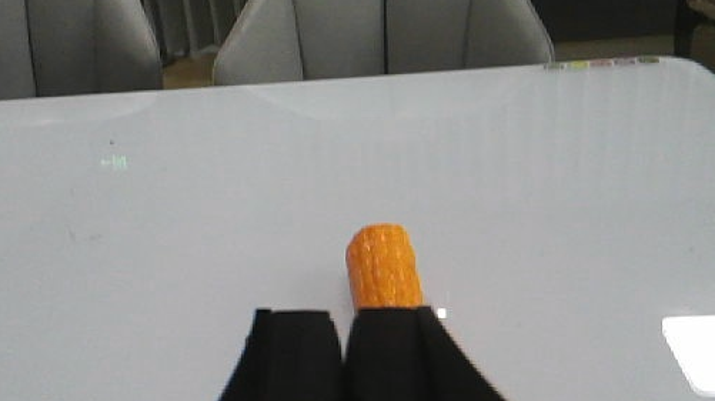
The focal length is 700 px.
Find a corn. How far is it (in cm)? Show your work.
Position in the image: (384, 280)
Endpoints: (348, 274), (414, 262)
Apparent span = √((414 − 348)² + (274 − 262)²) = 67 px
Real span ≈ 4.1 cm
Depth = focal length × real span / apparent span = 700 × 4.1 / 67 = 42.8 cm
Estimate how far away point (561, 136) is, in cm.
68.4
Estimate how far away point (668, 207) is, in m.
0.539
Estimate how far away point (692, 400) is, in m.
0.358
